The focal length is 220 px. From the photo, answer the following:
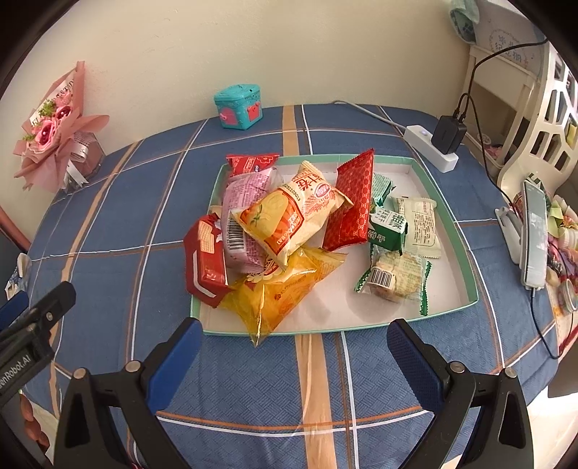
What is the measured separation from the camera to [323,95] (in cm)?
44.1

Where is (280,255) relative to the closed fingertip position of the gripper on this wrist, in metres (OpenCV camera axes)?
(-0.010, -0.035, 0.040)

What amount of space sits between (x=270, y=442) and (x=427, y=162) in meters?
0.469

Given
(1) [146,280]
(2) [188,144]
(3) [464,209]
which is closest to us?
(1) [146,280]

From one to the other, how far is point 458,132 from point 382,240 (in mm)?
265

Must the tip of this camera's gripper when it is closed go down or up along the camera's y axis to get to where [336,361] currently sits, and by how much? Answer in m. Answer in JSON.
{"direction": "down", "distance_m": 0.063}

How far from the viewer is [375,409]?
158 mm

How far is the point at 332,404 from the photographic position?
165 mm

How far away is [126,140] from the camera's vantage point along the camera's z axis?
17.74 inches

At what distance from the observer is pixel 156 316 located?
0.216 meters

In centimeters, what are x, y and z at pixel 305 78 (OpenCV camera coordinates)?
(3.0, -41.2, 40.0)

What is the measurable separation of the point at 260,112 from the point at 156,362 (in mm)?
493

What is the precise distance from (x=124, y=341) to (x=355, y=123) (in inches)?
21.21

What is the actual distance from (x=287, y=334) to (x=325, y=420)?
9.2 cm

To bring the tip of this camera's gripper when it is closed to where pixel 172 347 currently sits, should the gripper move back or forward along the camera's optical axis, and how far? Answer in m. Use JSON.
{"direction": "back", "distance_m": 0.055}

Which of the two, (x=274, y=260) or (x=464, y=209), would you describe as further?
(x=464, y=209)

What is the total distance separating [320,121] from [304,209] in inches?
12.69

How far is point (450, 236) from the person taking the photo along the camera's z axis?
226 millimetres

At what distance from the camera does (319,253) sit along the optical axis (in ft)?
0.632

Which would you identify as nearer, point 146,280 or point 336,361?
point 336,361

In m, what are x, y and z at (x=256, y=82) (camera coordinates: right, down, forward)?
(-0.085, -0.403, 0.400)

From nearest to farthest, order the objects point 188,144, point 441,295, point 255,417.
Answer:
point 255,417
point 441,295
point 188,144

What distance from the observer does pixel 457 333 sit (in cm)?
18.4

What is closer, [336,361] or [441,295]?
[336,361]

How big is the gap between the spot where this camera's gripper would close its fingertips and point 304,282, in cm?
6.2

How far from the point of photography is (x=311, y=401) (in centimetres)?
16.8

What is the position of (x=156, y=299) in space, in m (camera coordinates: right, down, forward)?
(-0.164, 0.054, 0.227)
